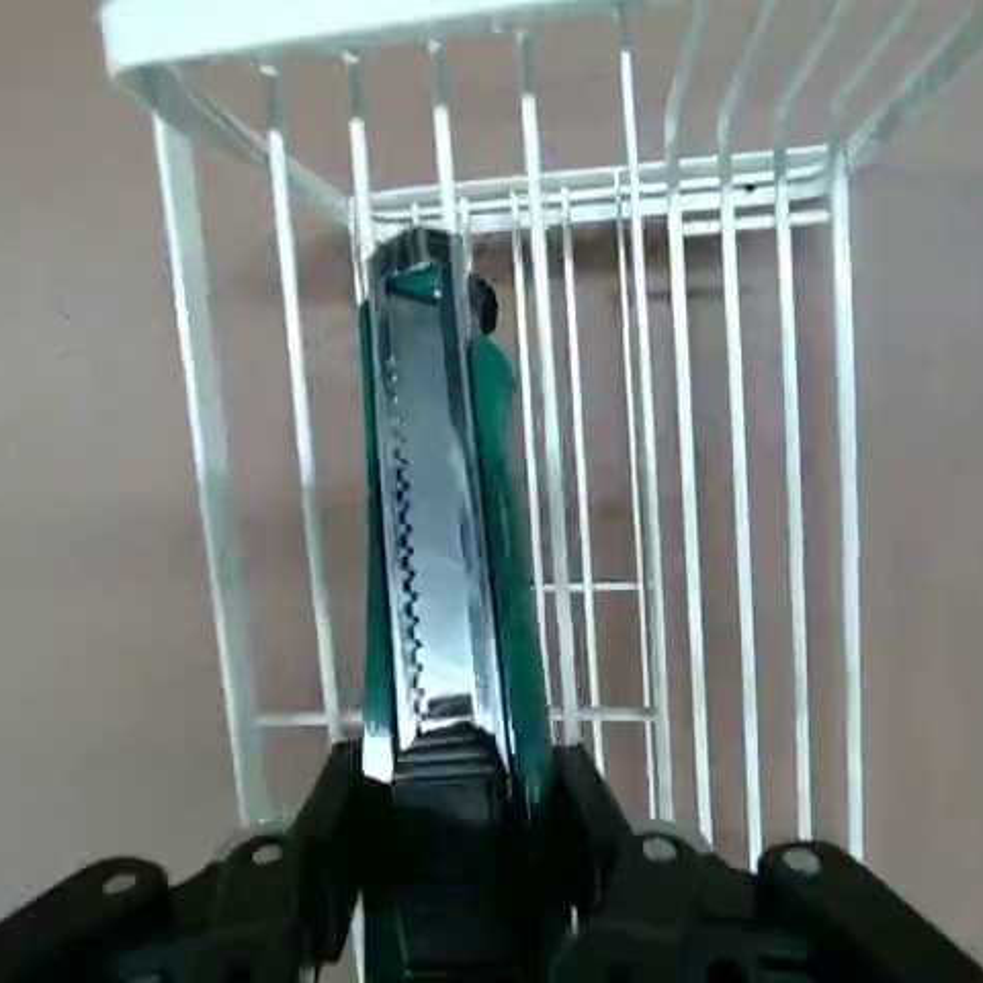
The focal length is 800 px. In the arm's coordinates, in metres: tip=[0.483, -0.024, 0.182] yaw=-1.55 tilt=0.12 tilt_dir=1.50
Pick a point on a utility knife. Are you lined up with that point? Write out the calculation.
Utility knife: pixel (445, 515)
Where the gripper would land: (471, 772)
Gap right in the picture ≈ -0.003 m
Gap up in the picture ≈ 0.051 m
Picture right, in the arm's axes = (cos(yaw), sin(yaw)) = (cos(-1.55), sin(-1.55)) = (0.021, -1.000)
Picture up, in the arm's axes = (-sin(yaw), cos(yaw)) = (1.000, 0.021)
Move = gap right · picture right + gap up · picture up = -0.003 · (0.021, -1.000) + 0.051 · (1.000, 0.021) = (0.051, 0.004) m
Goal = tip + move = (0.483, -0.024) + (0.051, 0.004) = (0.534, -0.020) m
Distance to move = √(0.051² + 0.004²) = 0.051 m
Lined up (within 0.02 m)? 0.051 ≥ 0.02, so no
